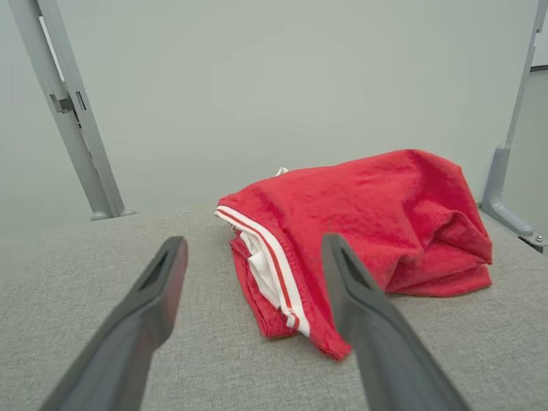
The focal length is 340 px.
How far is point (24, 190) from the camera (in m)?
0.739
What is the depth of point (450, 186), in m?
0.272
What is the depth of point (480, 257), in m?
0.259
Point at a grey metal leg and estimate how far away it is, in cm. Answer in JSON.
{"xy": [497, 175], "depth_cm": 84.1}
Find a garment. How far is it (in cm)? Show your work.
Pixel: (372, 220)
Opposite edges: (243, 294), (470, 192)
Size in pixels = √((470 − 243)² + (294 − 192)²) = 249 px
True size ≈ 20.0 cm
Distance from the camera = focal length × true size ÷ size in pixels = 340 × 20.0 ÷ 249 = 27.3 cm
